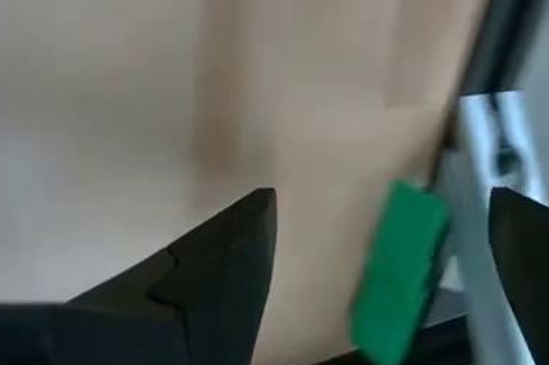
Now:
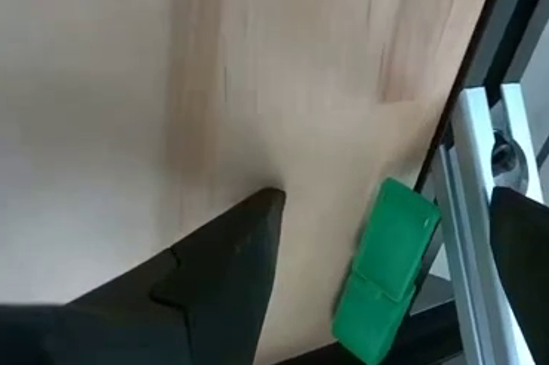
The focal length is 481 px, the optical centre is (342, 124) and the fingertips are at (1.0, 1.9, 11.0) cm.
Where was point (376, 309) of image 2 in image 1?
[390, 309]
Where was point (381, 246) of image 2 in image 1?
[392, 246]
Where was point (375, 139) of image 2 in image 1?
[383, 143]
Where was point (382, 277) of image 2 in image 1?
[394, 276]
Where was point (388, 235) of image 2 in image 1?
[398, 236]
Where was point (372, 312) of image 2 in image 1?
[386, 313]
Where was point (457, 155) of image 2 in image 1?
[461, 159]
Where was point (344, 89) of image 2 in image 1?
[353, 95]
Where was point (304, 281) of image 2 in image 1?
[317, 282]
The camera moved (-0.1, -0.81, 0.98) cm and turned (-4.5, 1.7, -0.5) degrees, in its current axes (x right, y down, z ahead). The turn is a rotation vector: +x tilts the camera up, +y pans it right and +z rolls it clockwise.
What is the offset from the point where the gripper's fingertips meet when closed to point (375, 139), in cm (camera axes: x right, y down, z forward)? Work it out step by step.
Same point in image 1: (383, 143)
Lens distortion: small
Without the rotation = (383, 143) rotated by (4.5, -1.7, 0.5) degrees = (369, 105)
Parallax in y = 105 − 139 = -34 px
Pixels from centre = 105 − 124 = -19 px
Depth = (focal length × move down − pixels from centre × move ahead) ÷ parallax = (481 × (-0.81) − (-19) × 0.98) ÷ (-34) = (-389.61 − (-18.62)) ÷ (-34) = -370.99 ÷ (-34) = 10.9 cm
Right of the camera = (x − centre x) × depth ÷ focal length = (375 − 342) × 10.9 ÷ 481 = 0.7 cm
Down from the camera = (y − centre y) × depth ÷ focal length = (139 − 124) × 10.9 ÷ 481 = 0.3 cm
Offset = (right, down, depth) − fingertips = (0.7, 0.3, 10.9) − (1.0, 1.9, 11.0) = (-0.3, -1.6, -0.1) cm
Between the fingers? maybe
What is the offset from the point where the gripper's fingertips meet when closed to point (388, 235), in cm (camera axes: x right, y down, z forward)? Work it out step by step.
Same point in image 1: (398, 236)
Lens distortion: small
Without the rotation = (398, 236) rotated by (4.5, -1.7, 0.5) degrees = (382, 197)
Parallax in y = 197 − 235 = -38 px
Pixels from centre = 197 − 124 = 73 px
Depth = (focal length × move down − pixels from centre × move ahead) ÷ parallax = (481 × (-0.81) − 73 × 0.98) ÷ (-38) = (-389.61 − 71.54) ÷ (-38) = -461.15 ÷ (-38) = 12.1 cm
Right of the camera = (x − centre x) × depth ÷ focal length = (388 − 342) × 12.1 ÷ 481 = 1.2 cm
Down from the camera = (y − centre y) × depth ÷ focal length = (235 − 124) × 12.1 ÷ 481 = 2.8 cm
Offset = (right, down, depth) − fingertips = (1.2, 2.8, 12.1) − (1.0, 1.9, 11.0) = (0.2, 0.9, 1.1) cm
Between the fingers? maybe
